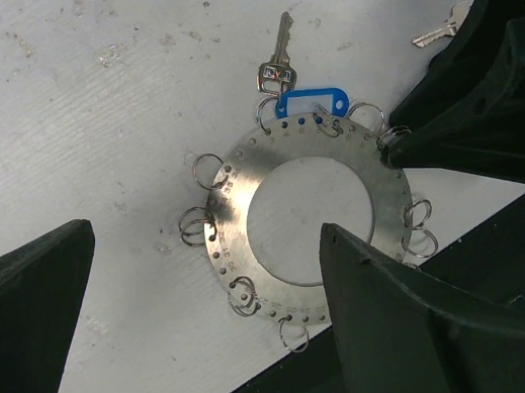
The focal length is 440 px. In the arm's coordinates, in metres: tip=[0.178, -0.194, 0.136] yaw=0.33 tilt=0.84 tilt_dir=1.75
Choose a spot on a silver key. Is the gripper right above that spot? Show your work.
Silver key: at (432, 33)
Going straight down, the gripper lands at: (181, 196)
Offset right in the image ≈ 0.166 m
Offset up in the image ≈ 0.107 m
Image right, in the arm's axes = (cos(yaw), sin(yaw)) = (cos(0.33), sin(0.33)) = (0.946, 0.324)
Image up, in the arm's axes = (-sin(yaw), cos(yaw)) = (-0.324, 0.946)
Move = offset right * image right + offset up * image up = 0.166 * (0.946, 0.324) + 0.107 * (-0.324, 0.946) = (0.122, 0.155) m
Target = tip + move = (0.178, -0.194) + (0.122, 0.155) = (0.300, -0.039) m
Length of the move = sqrt(0.122^2 + 0.155^2) = 0.197 m
Lined up (within 0.02 m)? 0.197 >= 0.02, so no
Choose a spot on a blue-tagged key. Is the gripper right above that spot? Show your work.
Blue-tagged key: at (298, 101)
Going straight down, the gripper lands at: (181, 196)
Offset right in the image ≈ 0.074 m
Offset up in the image ≈ 0.060 m
Image right, in the arm's axes = (cos(yaw), sin(yaw)) = (cos(0.33), sin(0.33)) = (0.946, 0.324)
Image up, in the arm's axes = (-sin(yaw), cos(yaw)) = (-0.324, 0.946)
Move = offset right * image right + offset up * image up = 0.074 * (0.946, 0.324) + 0.060 * (-0.324, 0.946) = (0.051, 0.081) m
Target = tip + move = (0.178, -0.194) + (0.051, 0.081) = (0.229, -0.113) m
Length of the move = sqrt(0.051^2 + 0.081^2) = 0.096 m
Lined up (within 0.02 m)? 0.096 >= 0.02, so no
